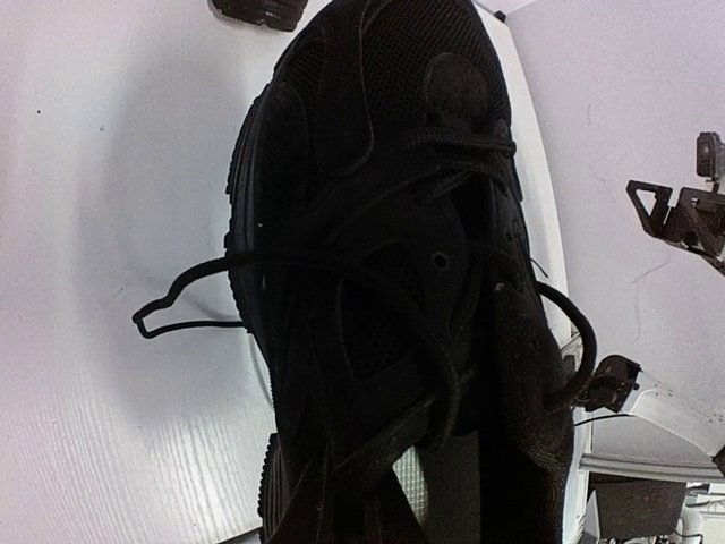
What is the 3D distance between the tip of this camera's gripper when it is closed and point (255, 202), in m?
0.08

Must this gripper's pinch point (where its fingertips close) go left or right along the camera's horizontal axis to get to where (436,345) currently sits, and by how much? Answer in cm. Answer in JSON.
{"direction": "right", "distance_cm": 1.8}

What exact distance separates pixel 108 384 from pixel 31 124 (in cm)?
19.1

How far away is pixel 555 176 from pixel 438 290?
31.13 inches

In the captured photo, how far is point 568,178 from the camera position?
2.324 ft

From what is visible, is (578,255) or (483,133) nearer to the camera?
(483,133)

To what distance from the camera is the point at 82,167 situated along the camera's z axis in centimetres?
21.9

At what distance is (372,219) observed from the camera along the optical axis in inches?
3.51

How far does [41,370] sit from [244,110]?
0.842 feet

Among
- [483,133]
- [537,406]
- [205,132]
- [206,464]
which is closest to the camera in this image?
[537,406]

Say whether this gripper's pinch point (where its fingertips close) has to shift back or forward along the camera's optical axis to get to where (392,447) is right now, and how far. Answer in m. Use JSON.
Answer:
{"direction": "back", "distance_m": 0.019}

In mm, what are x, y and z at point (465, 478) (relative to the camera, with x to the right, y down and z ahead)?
(29, 55, 86)

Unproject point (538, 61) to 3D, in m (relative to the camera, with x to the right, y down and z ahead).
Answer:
(0.419, -0.458, 0.719)

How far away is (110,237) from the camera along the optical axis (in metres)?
0.23

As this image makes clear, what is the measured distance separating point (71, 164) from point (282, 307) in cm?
22.9

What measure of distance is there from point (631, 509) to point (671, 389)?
2.709 ft

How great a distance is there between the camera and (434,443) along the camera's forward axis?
81mm

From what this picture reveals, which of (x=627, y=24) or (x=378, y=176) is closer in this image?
(x=378, y=176)

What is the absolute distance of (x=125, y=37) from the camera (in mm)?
238

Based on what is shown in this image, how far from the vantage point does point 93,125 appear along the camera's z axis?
22.4cm

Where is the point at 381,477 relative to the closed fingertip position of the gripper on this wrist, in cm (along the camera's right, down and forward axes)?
(0.6, -0.7, -2.0)

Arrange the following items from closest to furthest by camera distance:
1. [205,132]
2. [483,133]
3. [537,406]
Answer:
[537,406]
[483,133]
[205,132]

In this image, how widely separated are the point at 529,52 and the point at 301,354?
91.8 centimetres

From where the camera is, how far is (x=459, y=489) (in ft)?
0.28

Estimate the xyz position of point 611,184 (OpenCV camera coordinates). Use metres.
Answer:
(0.514, -0.161, 0.639)

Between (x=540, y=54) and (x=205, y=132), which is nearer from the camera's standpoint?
(x=205, y=132)

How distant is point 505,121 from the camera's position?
4.38 inches
